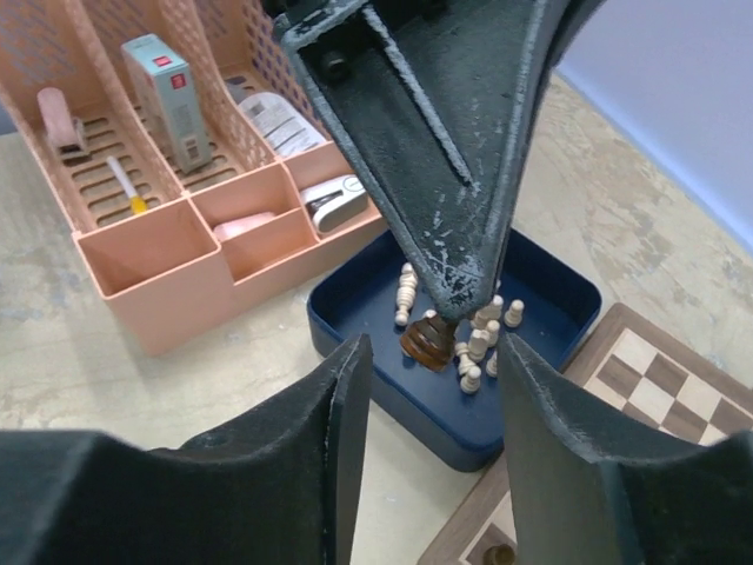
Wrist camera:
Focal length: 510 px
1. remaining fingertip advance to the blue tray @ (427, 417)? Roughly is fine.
About 3 inches.
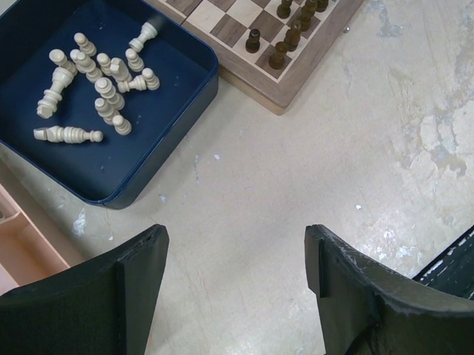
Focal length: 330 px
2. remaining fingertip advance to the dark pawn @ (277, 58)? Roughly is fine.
About 9 inches.
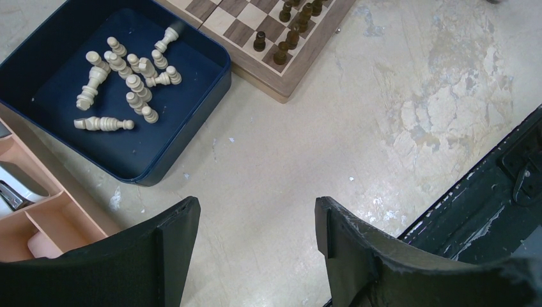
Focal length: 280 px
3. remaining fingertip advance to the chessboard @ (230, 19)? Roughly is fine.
About 11 inches.
